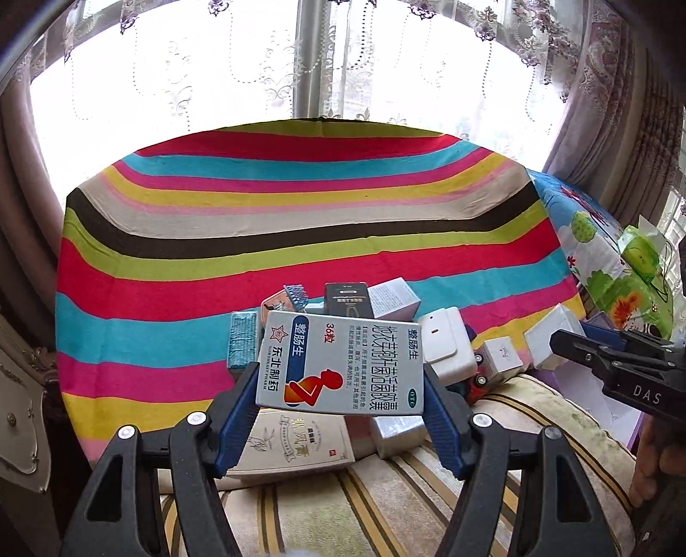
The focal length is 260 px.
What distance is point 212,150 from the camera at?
Maybe 46.6 cm.
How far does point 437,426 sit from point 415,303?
About 21.8 cm, straight-line.
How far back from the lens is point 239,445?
The depth is 7.4 cm.
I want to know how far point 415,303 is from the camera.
Maybe 28.6 cm.
